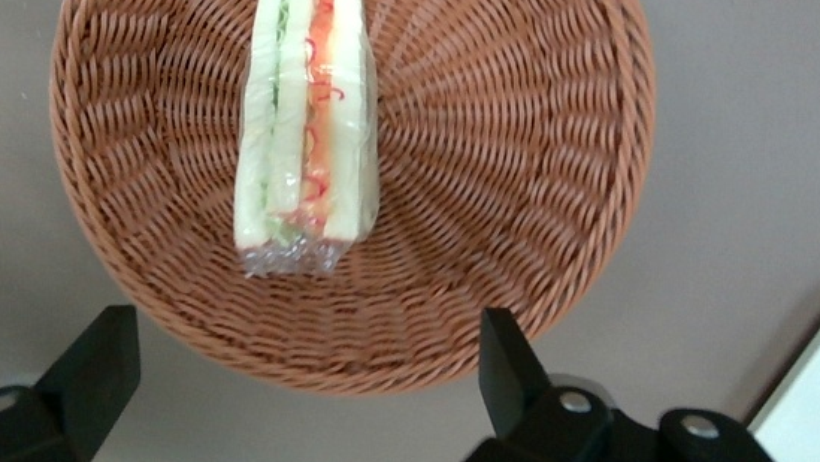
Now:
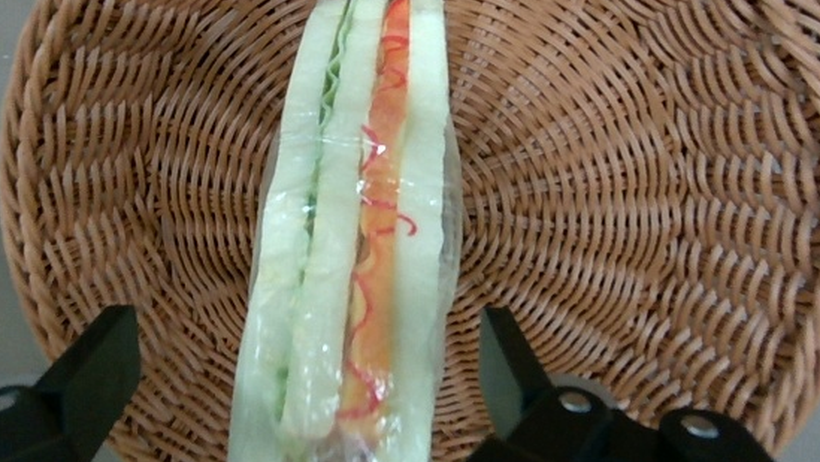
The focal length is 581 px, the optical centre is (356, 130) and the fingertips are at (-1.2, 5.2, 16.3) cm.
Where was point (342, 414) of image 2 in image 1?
[302, 200]
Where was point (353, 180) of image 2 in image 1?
[301, 72]
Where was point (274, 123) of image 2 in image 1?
[245, 56]
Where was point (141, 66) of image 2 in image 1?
[146, 27]
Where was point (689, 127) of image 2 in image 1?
[543, 33]
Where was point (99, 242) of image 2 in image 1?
[125, 162]
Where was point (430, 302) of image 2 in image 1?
[355, 135]
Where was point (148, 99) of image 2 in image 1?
[152, 52]
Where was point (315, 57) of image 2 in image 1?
[271, 1]
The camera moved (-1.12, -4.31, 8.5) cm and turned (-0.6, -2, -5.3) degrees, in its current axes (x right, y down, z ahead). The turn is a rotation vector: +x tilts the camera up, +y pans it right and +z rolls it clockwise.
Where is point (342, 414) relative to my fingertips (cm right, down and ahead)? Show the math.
Match in image 1: (302, 200)
Lens distortion: small
Corrected for the turn = (302, 200) rotated by (0.6, 2, 5.3) degrees = (316, 189)
Parallax in y = 189 - 414 = -225 px
Pixels from centre = 189 - 130 = 59 px
Depth = (focal length * move down - pixels from centre * move ahead) / parallax = (581 * (-4.31) - 59 * 8.5) / (-225) = (-2504.11 - 501.5) / (-225) = -3005.61 / (-225) = 13.4 cm
Right of the camera = (x - centre x) * depth / focal length = (342 - 356) * 13.4 / 581 = -0.3 cm
Down from the camera = (y - centre y) * depth / focal length = (414 - 130) * 13.4 / 581 = 6.6 cm
Offset = (right, down, depth) - fingertips = (-0.3, 6.6, 13.4) - (-1.2, 5.2, 16.3) = (0.9, 1.4, -2.9) cm
Between the fingers? maybe
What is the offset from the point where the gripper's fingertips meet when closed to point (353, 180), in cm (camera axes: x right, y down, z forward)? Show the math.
Match in image 1: (301, 72)
Lens distortion: small
Corrected for the turn = (301, 72) rotated by (0.6, 2, 5.3) degrees = (327, 62)
Parallax in y = 62 - 180 = -118 px
Pixels from centre = 62 - 130 = -68 px
Depth = (focal length * move down - pixels from centre * move ahead) / parallax = (581 * (-4.31) - (-68) * 8.5) / (-118) = (-2504.11 - (-578)) / (-118) = -1926.11 / (-118) = 16.3 cm
Right of the camera = (x - centre x) * depth / focal length = (353 - 356) * 16.3 / 581 = -0.1 cm
Down from the camera = (y - centre y) * depth / focal length = (180 - 130) * 16.3 / 581 = 1.4 cm
Offset = (right, down, depth) - fingertips = (-0.1, 1.4, 16.3) - (-1.2, 5.2, 16.3) = (1.1, -3.8, 0.0) cm
Between the fingers? no
